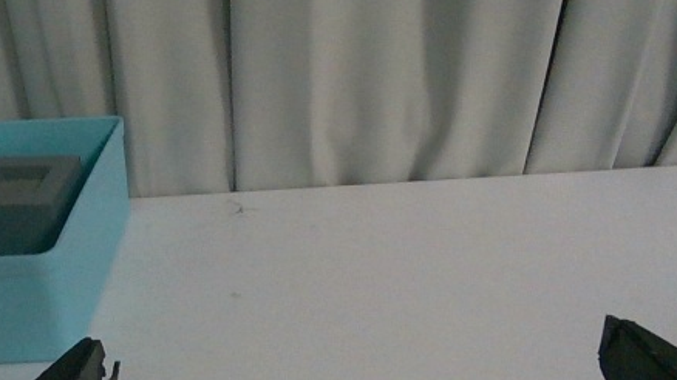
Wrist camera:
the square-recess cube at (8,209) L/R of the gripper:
left
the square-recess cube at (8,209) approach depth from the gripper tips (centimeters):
34.6
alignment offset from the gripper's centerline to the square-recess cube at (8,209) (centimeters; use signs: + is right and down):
-22.5, 17.8
